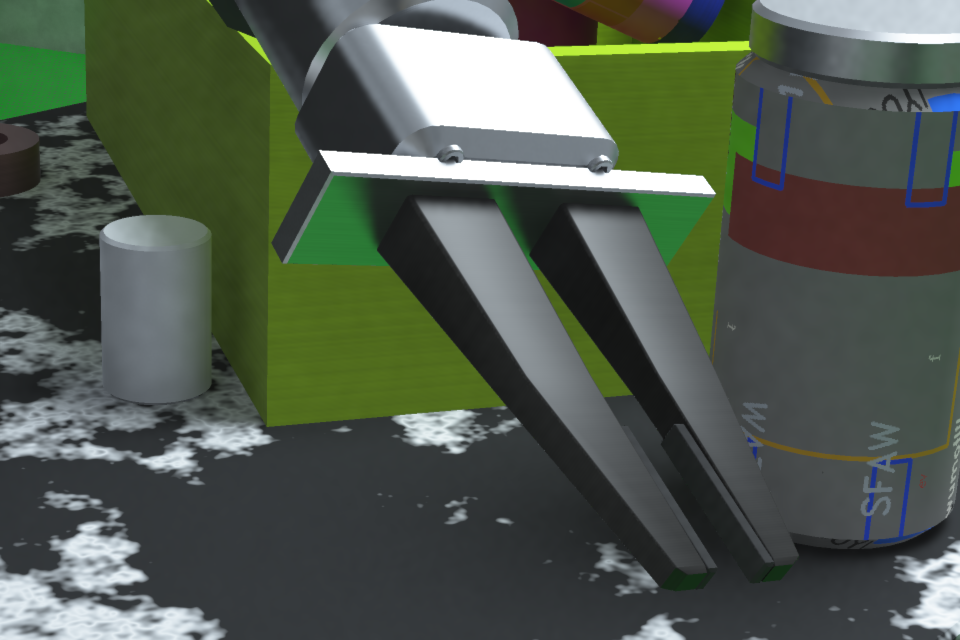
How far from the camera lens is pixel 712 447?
33.4 centimetres

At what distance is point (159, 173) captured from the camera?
81.8cm

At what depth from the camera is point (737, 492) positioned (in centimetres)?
32.8

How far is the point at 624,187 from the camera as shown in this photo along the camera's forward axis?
1.207ft

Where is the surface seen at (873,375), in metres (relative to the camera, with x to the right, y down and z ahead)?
(0.110, 0.016, 0.567)

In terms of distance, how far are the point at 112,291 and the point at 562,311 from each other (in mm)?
149

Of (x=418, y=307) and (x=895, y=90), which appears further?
(x=418, y=307)

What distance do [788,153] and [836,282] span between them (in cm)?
3.8

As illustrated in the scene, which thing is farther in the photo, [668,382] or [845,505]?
[845,505]

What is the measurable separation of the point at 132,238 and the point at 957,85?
26.9 centimetres

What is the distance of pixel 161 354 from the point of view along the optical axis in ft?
2.17

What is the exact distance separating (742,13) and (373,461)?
0.40 meters

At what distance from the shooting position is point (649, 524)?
311 millimetres

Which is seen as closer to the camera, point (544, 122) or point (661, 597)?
point (544, 122)

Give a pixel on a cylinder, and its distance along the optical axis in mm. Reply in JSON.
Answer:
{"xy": [156, 309], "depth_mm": 656}

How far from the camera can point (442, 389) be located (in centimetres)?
67.3

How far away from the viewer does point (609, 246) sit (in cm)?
35.9

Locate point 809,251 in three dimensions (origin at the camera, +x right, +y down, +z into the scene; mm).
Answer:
(91, -19, 559)
